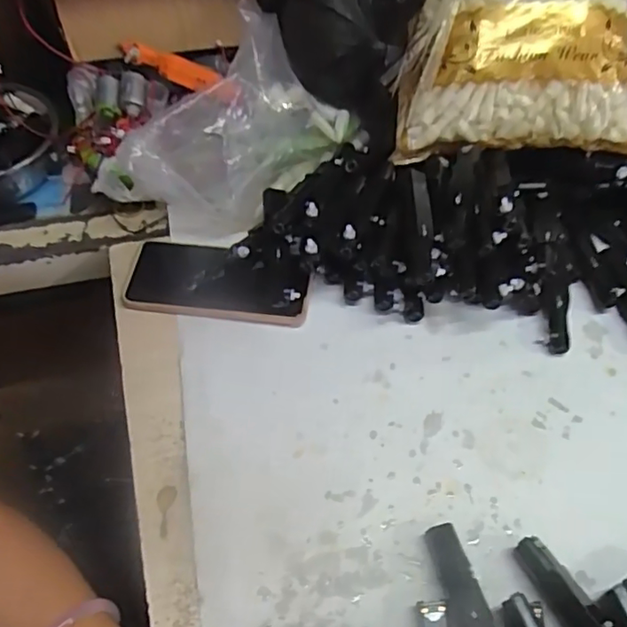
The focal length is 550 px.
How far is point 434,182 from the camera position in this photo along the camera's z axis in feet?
1.706

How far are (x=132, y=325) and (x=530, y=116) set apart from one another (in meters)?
0.407

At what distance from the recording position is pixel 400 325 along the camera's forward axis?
0.517 m

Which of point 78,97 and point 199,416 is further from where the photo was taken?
point 78,97

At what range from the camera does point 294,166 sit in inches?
22.44

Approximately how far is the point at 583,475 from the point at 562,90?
1.115 ft

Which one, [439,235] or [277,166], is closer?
[439,235]

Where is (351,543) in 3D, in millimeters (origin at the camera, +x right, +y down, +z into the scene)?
(29, 175, 397)

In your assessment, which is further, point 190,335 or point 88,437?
point 88,437

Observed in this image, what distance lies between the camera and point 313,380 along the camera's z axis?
0.481m

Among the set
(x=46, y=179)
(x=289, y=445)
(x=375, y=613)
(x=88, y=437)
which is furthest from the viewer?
(x=88, y=437)

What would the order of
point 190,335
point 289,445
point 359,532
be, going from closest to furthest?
point 359,532
point 289,445
point 190,335

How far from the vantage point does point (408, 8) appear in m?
0.510

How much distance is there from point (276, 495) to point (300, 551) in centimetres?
4.7

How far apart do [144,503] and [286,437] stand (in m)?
0.119

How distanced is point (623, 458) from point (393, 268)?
25.9 centimetres

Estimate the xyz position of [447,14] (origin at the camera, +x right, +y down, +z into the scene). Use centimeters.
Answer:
(11.8, -25.3, 51.2)

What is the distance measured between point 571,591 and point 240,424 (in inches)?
11.14

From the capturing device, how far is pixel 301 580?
0.382 metres

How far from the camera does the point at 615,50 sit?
50.5cm

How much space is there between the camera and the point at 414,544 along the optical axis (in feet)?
1.301

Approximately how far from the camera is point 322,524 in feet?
1.327

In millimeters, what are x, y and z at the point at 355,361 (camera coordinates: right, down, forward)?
(38, 45, 492)
